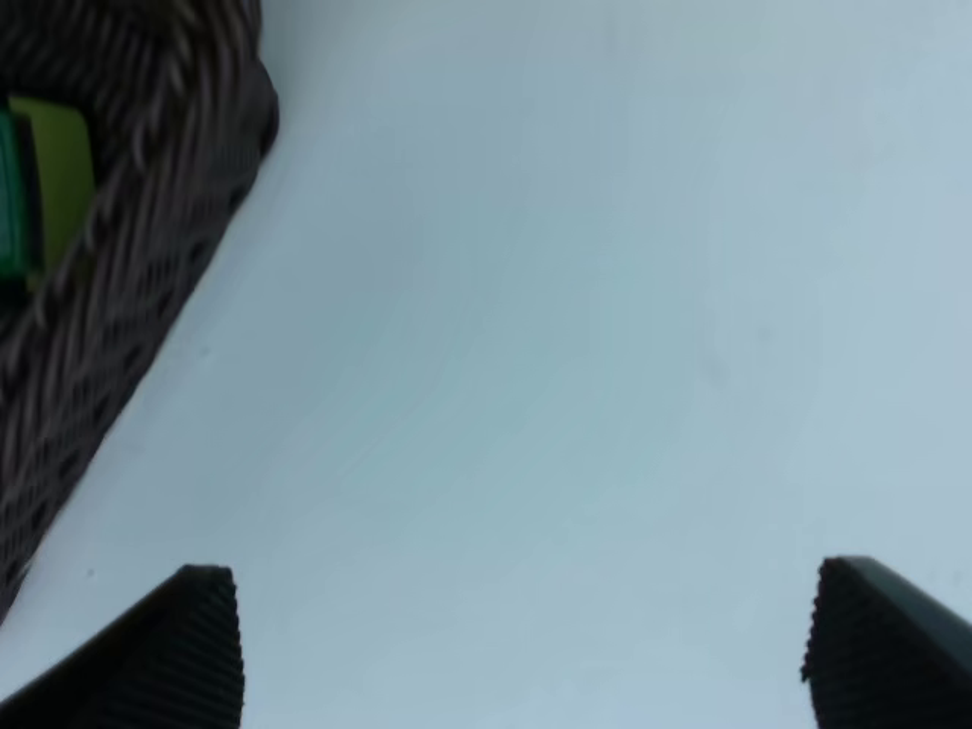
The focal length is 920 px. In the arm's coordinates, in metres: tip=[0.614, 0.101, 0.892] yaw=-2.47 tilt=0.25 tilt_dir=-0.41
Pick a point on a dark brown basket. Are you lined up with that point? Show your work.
Dark brown basket: at (85, 46)
Spot straight below the gripper: (564, 369)
Gap right in the image ≈ -0.138 m
Gap up in the image ≈ 0.096 m
Image right, in the arm's axes = (cos(yaw), sin(yaw)) = (cos(-2.47), sin(-2.47)) = (-0.783, -0.622)
Image up, in the arm's axes = (-sin(yaw), cos(yaw)) = (0.622, -0.783)
Move = gap right × image right + gap up × image up = -0.138 × (-0.783, -0.622) + 0.096 × (0.622, -0.783) = (0.168, 0.011) m
New position = tip + move = (0.614, 0.101) + (0.168, 0.011) = (0.782, 0.112) m
Length of the move = √(0.168² + 0.011²) = 0.168 m
Lined up (within 0.02 m)? 0.168 ≥ 0.02, so no
